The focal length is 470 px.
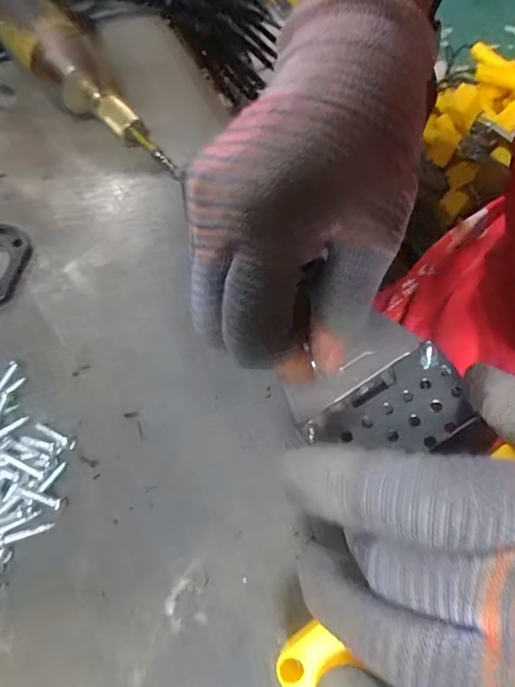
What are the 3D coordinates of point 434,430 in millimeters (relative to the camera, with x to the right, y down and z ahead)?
(71, 36, 177)

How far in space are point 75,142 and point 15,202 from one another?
55 millimetres

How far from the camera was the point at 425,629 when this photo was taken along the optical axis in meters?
0.10

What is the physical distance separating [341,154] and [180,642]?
0.624 ft

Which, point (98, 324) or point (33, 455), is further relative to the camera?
point (98, 324)

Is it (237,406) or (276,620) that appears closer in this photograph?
(276,620)

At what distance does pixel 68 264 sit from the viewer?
283mm

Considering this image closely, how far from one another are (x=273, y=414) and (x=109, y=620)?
108mm

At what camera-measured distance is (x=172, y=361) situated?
0.802ft

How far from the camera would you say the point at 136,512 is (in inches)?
8.28

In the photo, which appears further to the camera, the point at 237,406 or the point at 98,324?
the point at 98,324

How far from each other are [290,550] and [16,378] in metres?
0.16

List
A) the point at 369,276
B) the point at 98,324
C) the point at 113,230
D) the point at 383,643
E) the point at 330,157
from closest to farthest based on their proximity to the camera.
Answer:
1. the point at 383,643
2. the point at 330,157
3. the point at 369,276
4. the point at 98,324
5. the point at 113,230

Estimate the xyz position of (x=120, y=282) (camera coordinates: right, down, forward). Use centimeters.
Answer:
(-7.3, -3.1, 27.4)

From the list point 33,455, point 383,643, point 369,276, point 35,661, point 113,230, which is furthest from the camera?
point 113,230

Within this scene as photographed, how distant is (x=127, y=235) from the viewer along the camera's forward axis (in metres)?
0.29

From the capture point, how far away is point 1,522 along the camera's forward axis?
21.3 centimetres

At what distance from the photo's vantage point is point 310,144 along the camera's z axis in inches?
5.80

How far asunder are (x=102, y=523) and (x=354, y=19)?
22.0 centimetres

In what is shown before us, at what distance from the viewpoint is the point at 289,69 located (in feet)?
0.56

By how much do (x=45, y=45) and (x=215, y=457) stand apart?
0.26 metres

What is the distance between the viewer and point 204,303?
0.17m

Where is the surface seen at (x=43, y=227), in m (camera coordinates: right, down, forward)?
(-0.122, -0.065, 0.298)
